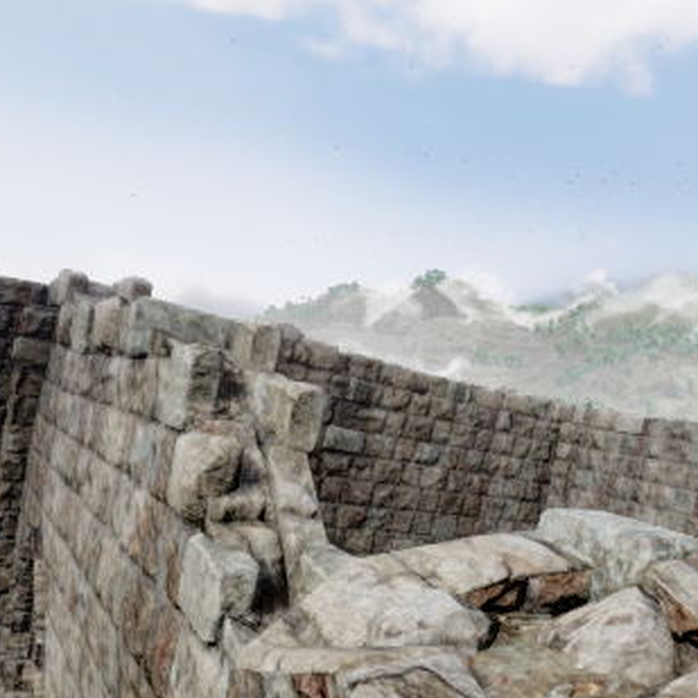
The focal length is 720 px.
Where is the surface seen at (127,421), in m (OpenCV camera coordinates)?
(-1.51, 0.55, 5.25)

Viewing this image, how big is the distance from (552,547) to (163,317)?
11.7 feet

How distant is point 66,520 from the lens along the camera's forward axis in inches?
253

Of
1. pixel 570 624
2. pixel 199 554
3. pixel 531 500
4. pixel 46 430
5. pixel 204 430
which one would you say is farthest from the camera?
pixel 531 500

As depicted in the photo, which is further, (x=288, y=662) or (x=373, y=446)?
(x=373, y=446)

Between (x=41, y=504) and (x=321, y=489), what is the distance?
4.76m

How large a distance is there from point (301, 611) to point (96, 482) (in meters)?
4.28

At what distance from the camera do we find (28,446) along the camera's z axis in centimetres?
944

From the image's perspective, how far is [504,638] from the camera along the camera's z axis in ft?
5.82

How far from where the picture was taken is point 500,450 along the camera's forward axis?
44.1 feet

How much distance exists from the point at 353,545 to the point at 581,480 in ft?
16.1

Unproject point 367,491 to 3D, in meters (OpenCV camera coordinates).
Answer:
(0.34, 2.48, 12.08)

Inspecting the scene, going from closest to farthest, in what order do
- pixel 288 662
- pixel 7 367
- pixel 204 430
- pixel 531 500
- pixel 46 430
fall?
pixel 288 662, pixel 204 430, pixel 46 430, pixel 7 367, pixel 531 500

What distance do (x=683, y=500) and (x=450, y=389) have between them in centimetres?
447

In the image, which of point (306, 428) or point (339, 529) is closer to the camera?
point (306, 428)

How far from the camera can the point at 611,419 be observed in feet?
43.9

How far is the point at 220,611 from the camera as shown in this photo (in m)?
3.00

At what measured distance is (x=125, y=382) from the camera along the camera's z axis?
5.51 m

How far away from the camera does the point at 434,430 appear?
1271 centimetres

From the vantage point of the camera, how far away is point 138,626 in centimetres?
398

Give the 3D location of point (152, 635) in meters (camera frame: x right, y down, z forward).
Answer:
(-1.02, 1.53, 3.75)

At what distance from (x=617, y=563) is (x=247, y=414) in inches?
100

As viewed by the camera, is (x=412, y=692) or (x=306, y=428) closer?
(x=412, y=692)
